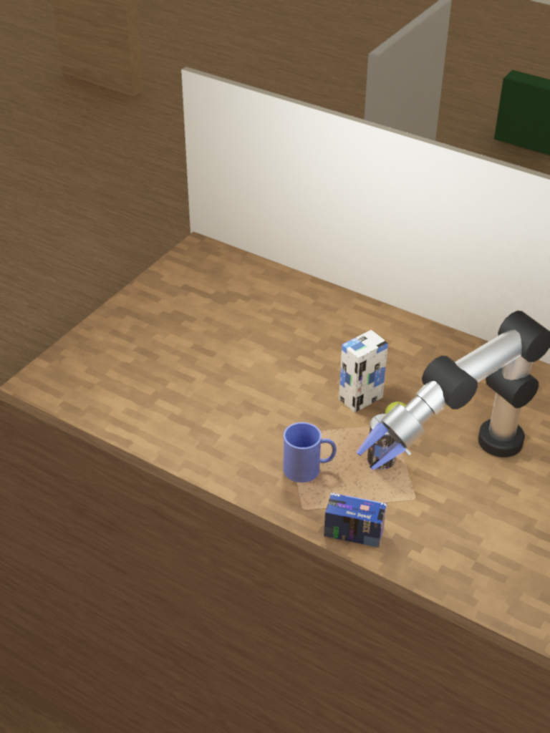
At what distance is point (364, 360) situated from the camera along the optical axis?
254.0 cm

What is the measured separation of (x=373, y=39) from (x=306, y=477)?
4.038 meters

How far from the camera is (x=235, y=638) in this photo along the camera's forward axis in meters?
2.021

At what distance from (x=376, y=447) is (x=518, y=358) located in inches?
14.75

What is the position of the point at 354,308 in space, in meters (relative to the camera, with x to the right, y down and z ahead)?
(0.217, -0.160, 2.952)

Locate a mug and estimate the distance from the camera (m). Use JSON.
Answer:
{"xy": [304, 452], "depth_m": 2.393}

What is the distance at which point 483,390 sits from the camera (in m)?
2.700

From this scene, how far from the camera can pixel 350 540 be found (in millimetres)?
2324

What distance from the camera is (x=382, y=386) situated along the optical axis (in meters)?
2.650

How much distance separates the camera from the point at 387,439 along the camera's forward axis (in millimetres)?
2420

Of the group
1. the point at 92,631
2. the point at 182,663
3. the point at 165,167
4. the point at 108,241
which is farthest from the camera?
the point at 165,167

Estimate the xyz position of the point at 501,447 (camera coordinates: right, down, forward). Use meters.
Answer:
(0.527, 0.189, 2.501)

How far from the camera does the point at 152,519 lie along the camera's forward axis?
194.3 centimetres

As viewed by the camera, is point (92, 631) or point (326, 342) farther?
point (326, 342)

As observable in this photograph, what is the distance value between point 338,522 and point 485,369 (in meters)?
0.452

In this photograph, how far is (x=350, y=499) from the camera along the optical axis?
2.316m

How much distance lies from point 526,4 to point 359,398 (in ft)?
14.555

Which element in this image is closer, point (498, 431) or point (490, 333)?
point (498, 431)
